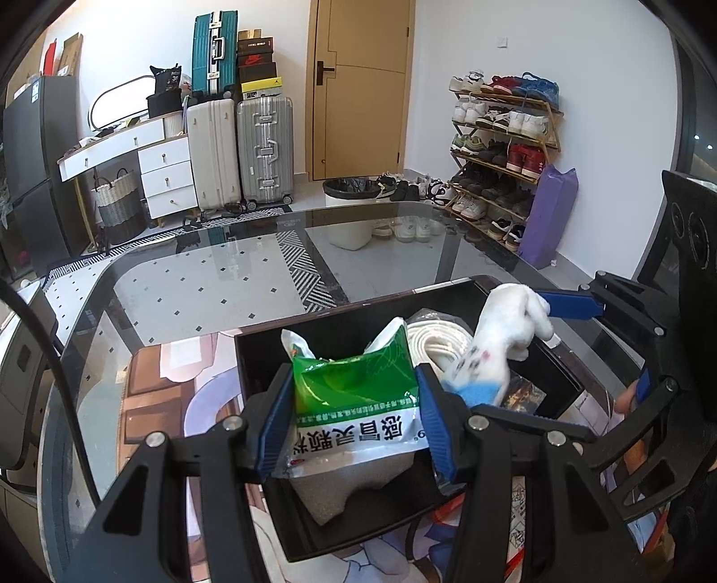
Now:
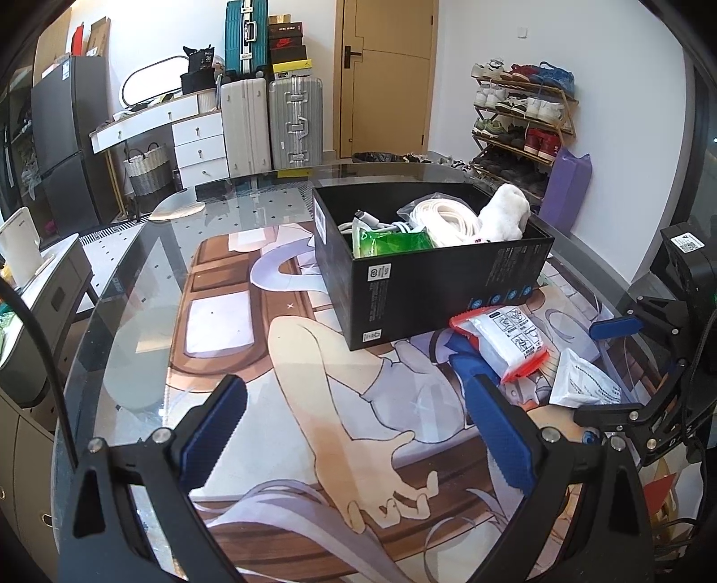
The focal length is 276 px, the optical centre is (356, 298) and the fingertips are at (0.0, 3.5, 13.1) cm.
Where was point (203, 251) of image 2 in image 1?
[133, 374]
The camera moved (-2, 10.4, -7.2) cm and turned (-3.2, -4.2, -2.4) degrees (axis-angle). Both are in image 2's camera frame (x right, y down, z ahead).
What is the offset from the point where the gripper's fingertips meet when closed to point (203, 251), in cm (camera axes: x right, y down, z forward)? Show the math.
Match in image 1: (133, 374)
Lens distortion: too large to triangulate
Estimated depth ≈ 27.6 cm
Right of the camera ≈ -17.4 cm
Down from the camera ≈ -5.3 cm
From the fingertips = (right, down, depth) - fingertips = (-17.4, -5.3, 27.6) - (0.0, 3.5, 13.1) = (-17.4, -8.8, 14.5) cm
Between the fingers? no
